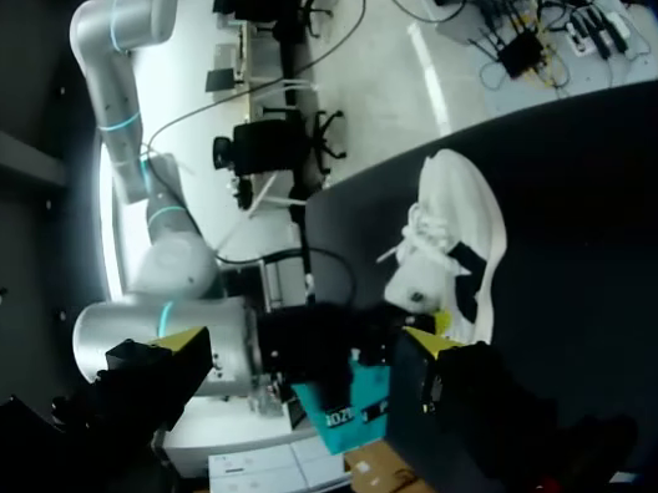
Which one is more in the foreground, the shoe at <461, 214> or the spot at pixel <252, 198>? The shoe at <461, 214>
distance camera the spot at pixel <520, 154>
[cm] 22 centimetres
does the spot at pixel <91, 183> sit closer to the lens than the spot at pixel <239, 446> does Yep
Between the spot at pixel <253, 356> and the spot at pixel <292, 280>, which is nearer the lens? The spot at pixel <253, 356>
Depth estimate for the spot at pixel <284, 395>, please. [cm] 272 centimetres
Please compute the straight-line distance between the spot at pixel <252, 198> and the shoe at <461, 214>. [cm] 260 centimetres
